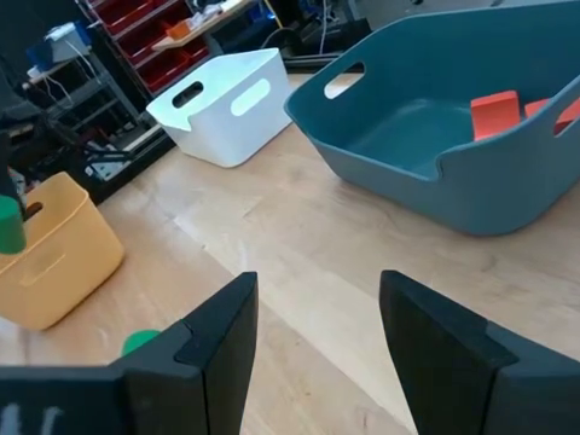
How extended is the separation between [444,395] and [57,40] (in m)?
4.111

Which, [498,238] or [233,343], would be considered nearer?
[233,343]

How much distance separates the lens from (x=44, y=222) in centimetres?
49.9

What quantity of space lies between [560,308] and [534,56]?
0.581 feet

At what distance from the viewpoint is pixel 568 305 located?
0.187 metres

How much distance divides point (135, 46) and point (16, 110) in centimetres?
375.6

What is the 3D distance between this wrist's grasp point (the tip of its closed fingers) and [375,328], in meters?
0.128

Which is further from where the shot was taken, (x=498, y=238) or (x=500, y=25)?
(x=500, y=25)

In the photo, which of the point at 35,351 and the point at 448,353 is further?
the point at 35,351

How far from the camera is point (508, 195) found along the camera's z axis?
7.98 inches

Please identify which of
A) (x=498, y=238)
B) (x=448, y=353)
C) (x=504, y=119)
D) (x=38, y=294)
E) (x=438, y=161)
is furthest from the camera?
(x=38, y=294)

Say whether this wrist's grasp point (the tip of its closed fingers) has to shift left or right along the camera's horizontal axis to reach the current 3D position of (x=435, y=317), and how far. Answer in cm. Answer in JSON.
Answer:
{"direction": "right", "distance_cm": 2.1}

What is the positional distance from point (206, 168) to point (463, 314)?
0.455m

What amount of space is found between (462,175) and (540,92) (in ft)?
0.450

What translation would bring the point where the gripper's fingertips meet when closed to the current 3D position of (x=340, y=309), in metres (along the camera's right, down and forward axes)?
(0.024, 0.038, 0.134)

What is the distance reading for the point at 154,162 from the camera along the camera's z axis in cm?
60.9

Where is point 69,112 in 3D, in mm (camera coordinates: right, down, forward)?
(-2012, -954, 3492)

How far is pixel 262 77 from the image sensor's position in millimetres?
437

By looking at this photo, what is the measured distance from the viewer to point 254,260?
0.318 metres

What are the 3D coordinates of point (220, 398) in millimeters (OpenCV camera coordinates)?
(-12, 31, 66)

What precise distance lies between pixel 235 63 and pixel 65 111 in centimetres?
360.6

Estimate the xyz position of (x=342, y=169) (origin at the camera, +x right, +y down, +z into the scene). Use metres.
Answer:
(0.042, -0.038, 0.314)

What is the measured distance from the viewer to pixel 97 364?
1.006 ft

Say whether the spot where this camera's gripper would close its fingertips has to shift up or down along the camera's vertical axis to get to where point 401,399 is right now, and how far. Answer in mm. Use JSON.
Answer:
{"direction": "down", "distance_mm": 68}

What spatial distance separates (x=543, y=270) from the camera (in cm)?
20.5

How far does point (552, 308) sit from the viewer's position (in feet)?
0.619

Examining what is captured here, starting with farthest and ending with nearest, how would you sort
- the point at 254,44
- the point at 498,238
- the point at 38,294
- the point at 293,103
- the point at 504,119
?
the point at 254,44 → the point at 38,294 → the point at 293,103 → the point at 504,119 → the point at 498,238
